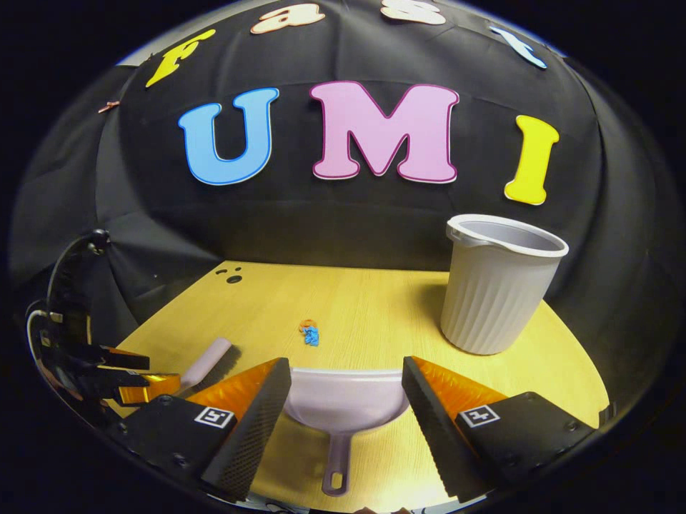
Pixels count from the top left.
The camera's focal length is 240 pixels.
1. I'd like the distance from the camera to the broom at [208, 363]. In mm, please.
Around 290 mm.
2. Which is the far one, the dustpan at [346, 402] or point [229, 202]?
Probably point [229, 202].
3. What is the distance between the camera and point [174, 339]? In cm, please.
Estimated at 38.7 cm.
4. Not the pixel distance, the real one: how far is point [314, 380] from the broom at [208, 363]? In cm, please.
Estimated: 18.2 cm.
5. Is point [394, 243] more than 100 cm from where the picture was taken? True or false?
False
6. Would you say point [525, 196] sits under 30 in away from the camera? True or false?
True
